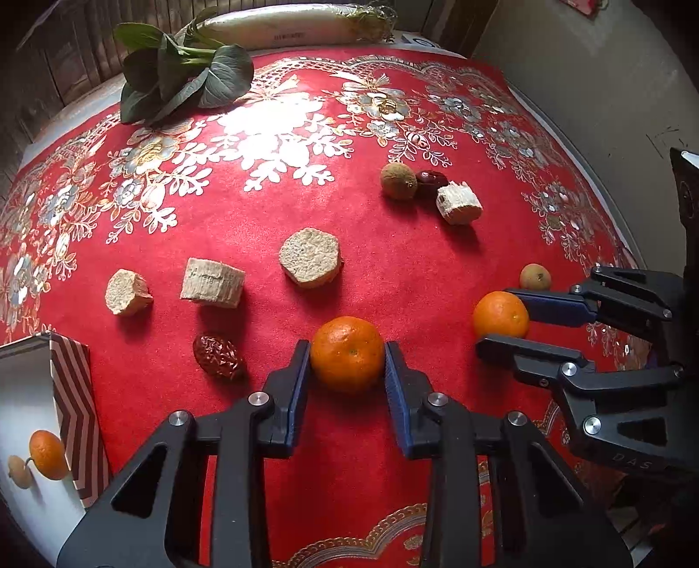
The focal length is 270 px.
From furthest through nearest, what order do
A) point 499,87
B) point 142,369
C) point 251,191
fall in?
point 499,87 → point 251,191 → point 142,369

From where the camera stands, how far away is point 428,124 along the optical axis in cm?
21.9

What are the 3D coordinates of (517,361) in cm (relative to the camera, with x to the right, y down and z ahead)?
(7.6, 3.4, 9.9)

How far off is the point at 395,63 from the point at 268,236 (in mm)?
312

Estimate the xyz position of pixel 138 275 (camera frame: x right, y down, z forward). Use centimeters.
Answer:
(-11.3, -0.5, 11.4)

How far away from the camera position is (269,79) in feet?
0.689

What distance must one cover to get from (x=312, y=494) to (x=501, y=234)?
213 millimetres

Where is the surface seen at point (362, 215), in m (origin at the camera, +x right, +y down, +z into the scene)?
(0.010, -0.044, 0.164)

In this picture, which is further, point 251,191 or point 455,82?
point 455,82

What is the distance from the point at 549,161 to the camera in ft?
0.824

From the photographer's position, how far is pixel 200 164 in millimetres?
159

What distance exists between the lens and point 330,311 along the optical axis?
0.139 m

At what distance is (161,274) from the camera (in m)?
0.129

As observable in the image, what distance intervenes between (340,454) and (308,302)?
0.080 m

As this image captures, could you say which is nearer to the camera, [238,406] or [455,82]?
[238,406]

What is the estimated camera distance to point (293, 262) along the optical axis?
0.130 metres

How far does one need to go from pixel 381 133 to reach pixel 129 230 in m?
0.206

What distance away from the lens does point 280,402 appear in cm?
8.0

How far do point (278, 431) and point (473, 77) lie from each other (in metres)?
0.504

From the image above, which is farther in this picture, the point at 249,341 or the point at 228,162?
the point at 228,162

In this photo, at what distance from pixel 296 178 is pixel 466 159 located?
15.4 centimetres

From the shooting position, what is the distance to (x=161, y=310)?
0.122m

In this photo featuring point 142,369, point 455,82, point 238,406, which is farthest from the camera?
point 455,82
